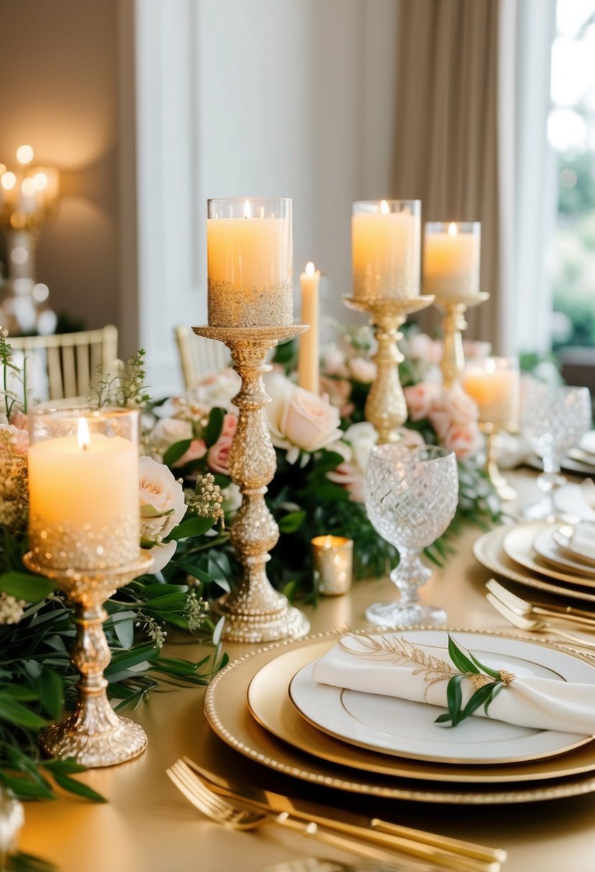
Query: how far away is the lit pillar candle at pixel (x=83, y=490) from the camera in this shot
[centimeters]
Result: Looks like 102.3 centimeters.
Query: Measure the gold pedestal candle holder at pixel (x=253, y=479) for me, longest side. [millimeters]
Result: around 283 millimeters
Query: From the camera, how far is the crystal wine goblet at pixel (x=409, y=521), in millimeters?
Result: 1340 millimeters from the camera.
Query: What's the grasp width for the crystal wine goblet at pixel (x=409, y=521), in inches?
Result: 2.8 inches wide.
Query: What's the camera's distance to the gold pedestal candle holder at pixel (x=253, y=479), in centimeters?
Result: 133.6 centimeters, roughly.
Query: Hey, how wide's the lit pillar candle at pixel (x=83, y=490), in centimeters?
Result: Approximately 7.5 centimeters.
